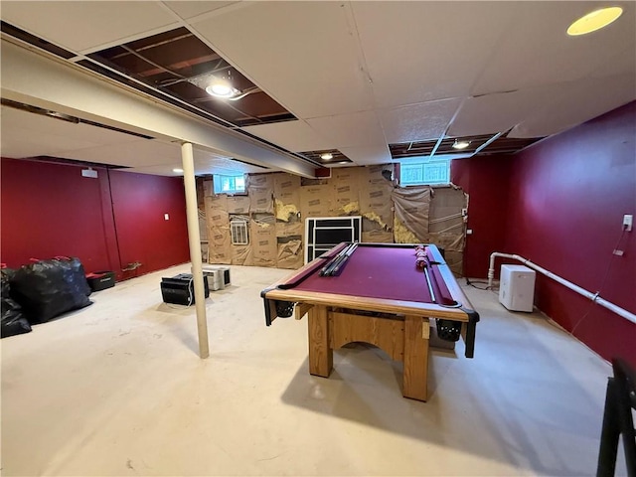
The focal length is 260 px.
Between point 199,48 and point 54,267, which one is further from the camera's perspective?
point 54,267

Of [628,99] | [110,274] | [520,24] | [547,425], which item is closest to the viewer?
[520,24]

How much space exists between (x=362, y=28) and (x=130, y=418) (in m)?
2.75

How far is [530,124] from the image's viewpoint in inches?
105

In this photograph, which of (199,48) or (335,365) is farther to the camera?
(335,365)

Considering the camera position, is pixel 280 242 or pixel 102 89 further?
pixel 280 242

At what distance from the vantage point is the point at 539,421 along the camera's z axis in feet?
5.63

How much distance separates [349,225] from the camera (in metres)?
5.46

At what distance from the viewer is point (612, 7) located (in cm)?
111

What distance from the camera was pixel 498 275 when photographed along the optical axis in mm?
4602

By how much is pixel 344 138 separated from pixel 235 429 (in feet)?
9.62

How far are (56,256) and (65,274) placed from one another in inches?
36.3

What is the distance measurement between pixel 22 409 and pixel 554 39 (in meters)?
4.05

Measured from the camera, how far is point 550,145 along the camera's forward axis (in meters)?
3.24

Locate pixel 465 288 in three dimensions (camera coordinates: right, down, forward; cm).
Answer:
(241, 82, 429)

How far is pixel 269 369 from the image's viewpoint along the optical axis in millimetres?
2338

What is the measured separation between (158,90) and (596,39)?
8.49 feet

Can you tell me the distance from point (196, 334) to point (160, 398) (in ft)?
3.31

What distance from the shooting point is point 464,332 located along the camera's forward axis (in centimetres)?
159

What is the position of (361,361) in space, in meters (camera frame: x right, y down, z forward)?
(0.40, 1.14, 2.44)

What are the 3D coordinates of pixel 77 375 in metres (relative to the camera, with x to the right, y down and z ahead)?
(-2.11, 1.20, 2.31)

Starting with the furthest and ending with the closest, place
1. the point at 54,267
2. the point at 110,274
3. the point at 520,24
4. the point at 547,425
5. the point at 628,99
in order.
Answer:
the point at 110,274 > the point at 54,267 > the point at 628,99 > the point at 547,425 > the point at 520,24

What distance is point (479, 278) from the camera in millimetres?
4750
